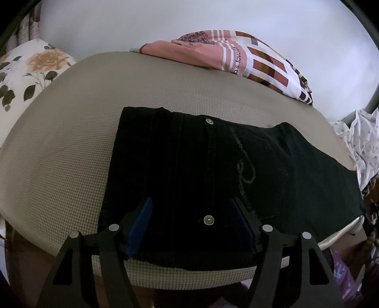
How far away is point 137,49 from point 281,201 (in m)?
0.582

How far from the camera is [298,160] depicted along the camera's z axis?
7.65 inches

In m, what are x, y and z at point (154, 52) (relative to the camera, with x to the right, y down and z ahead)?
(-0.114, -0.347, 0.368)

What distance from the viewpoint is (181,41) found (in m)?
0.346

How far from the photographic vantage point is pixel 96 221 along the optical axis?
11.8cm

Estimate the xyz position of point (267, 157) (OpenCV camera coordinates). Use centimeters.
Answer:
(10.4, -0.4, 17.4)

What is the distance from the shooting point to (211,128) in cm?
16.4

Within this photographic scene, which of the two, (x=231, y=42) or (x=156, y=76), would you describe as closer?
(x=156, y=76)

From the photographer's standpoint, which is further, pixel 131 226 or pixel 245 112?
pixel 245 112

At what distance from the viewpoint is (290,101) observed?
0.412 metres

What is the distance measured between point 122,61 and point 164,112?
0.335 m

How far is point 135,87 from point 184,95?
9.9cm

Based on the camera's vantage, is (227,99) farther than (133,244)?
Yes

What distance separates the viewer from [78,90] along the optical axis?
0.221 meters

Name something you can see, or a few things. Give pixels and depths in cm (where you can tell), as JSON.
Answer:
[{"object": "metal button", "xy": [209, 220], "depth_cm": 12.1}, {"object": "floral pillow", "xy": [30, 69]}]

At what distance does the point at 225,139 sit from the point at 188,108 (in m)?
0.113

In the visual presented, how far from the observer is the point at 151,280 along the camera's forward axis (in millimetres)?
99

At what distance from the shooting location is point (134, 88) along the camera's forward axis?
0.249 meters
